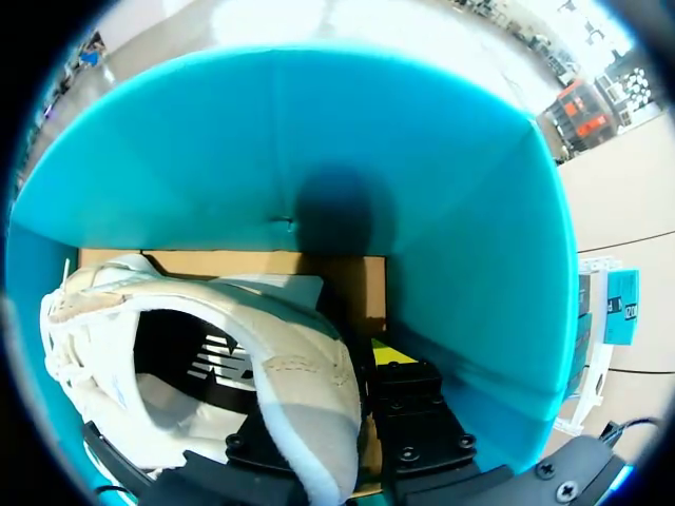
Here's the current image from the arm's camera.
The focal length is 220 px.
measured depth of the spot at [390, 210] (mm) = 92
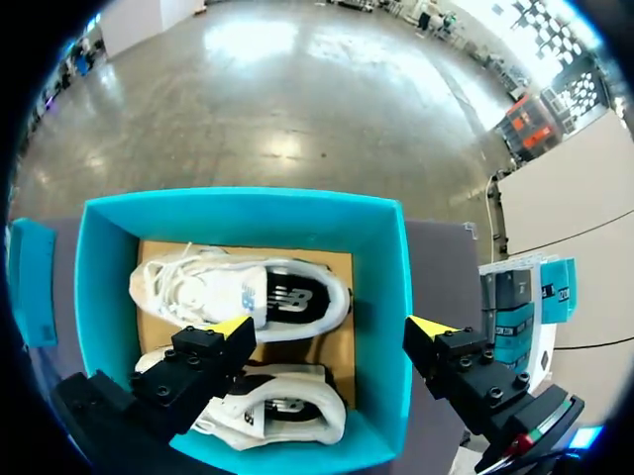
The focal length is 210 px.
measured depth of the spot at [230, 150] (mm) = 1140
